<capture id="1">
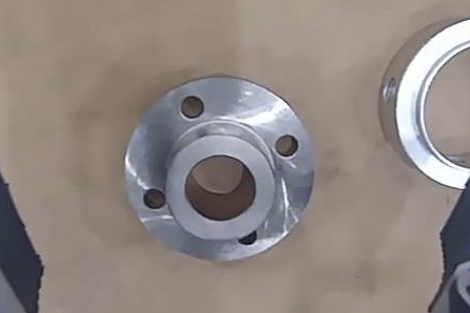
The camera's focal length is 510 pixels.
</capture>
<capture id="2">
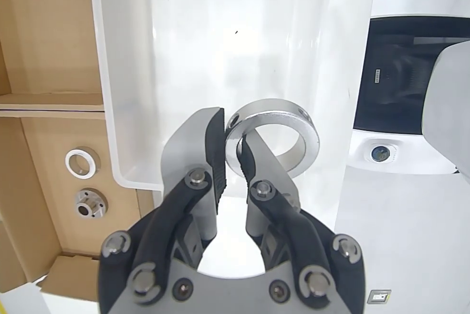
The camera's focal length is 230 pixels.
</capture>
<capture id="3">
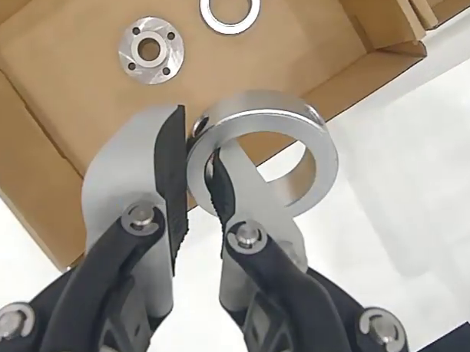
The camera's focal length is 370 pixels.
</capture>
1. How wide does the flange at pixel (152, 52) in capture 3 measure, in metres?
Somewhere near 0.057m.
